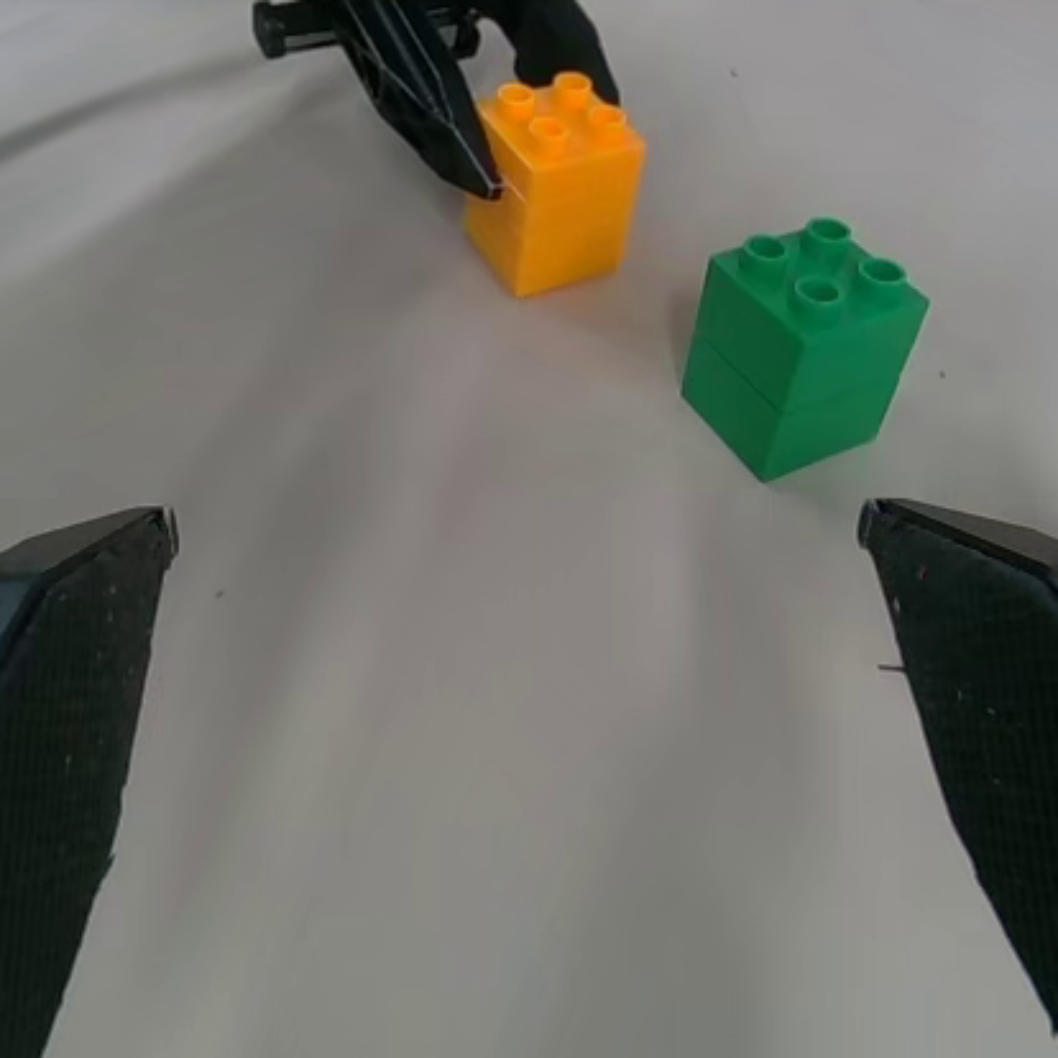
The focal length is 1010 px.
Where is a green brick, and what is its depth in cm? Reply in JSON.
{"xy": [816, 318], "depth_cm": 19.1}
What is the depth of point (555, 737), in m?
0.171
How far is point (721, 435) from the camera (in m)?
0.221
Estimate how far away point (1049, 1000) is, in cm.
7.2
